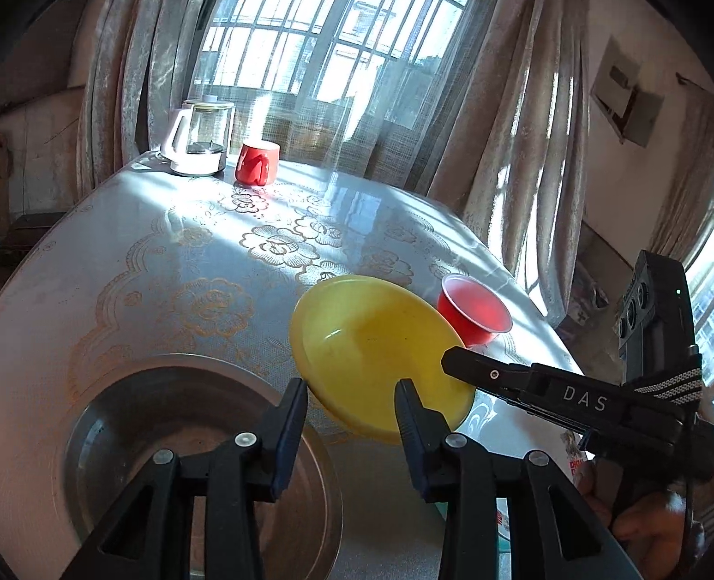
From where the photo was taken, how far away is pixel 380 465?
19.9 centimetres

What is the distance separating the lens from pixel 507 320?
0.351 m

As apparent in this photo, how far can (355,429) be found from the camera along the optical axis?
12.0cm

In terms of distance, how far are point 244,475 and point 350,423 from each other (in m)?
0.067

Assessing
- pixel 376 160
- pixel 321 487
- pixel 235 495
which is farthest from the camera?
pixel 376 160

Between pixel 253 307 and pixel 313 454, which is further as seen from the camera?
pixel 253 307

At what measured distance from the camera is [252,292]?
0.308 meters

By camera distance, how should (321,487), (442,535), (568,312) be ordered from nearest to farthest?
(321,487)
(442,535)
(568,312)

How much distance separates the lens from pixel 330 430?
21.2cm

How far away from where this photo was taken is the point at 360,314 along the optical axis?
0.194m

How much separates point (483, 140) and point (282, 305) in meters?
1.014

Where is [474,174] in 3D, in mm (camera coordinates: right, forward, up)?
(463, 991, 463)

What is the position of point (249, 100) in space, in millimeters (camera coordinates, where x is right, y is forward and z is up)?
(-373, 788, 682)

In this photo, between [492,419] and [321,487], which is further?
[492,419]

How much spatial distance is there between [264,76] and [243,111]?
18.4 centimetres

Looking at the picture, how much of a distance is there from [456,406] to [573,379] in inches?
3.36

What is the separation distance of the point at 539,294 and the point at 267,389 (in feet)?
4.666

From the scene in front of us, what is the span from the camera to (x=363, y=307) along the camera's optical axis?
0.640 ft

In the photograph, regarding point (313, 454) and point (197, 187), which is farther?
point (197, 187)

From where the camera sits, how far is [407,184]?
3.709 ft

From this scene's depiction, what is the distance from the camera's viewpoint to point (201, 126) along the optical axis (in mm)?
458

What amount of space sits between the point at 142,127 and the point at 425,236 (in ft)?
3.231

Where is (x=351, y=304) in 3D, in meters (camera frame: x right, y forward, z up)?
(-0.004, 0.189, -0.010)
